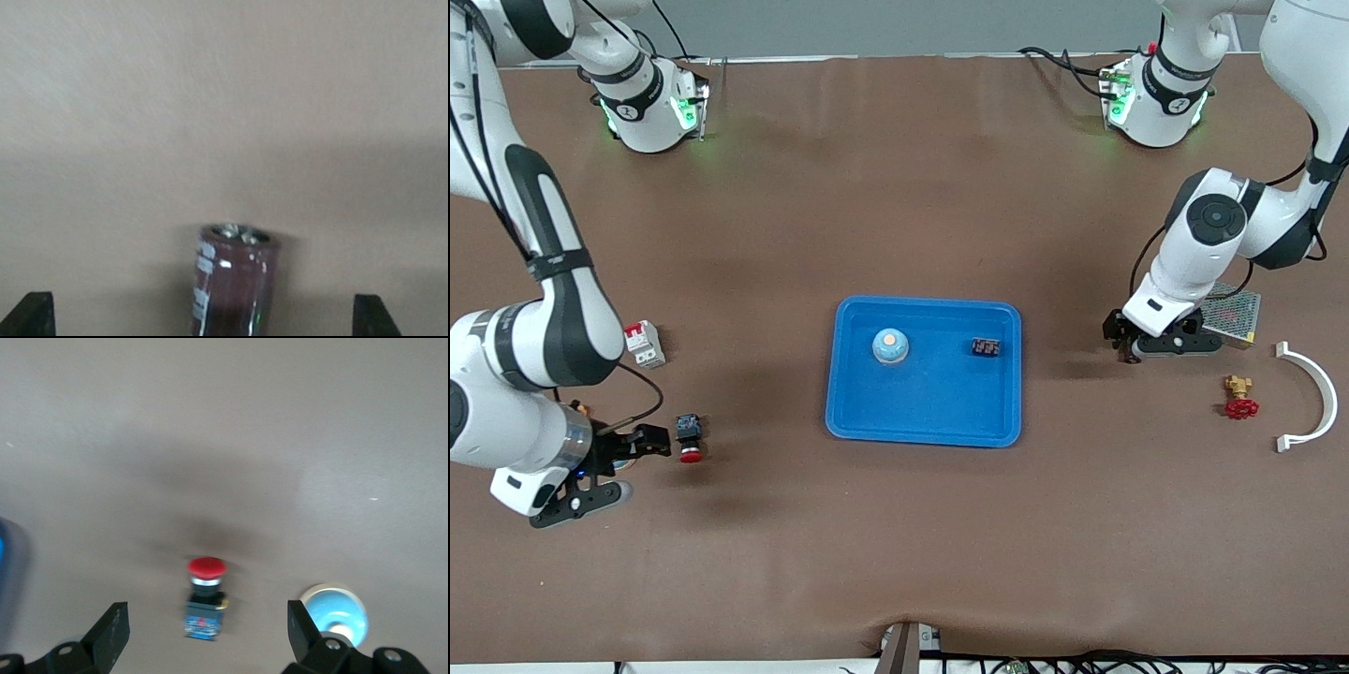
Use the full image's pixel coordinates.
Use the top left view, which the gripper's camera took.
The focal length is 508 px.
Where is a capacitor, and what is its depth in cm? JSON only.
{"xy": [232, 324], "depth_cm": 17.1}
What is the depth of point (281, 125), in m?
0.194
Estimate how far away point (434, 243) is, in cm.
19.0
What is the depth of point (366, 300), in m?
0.144
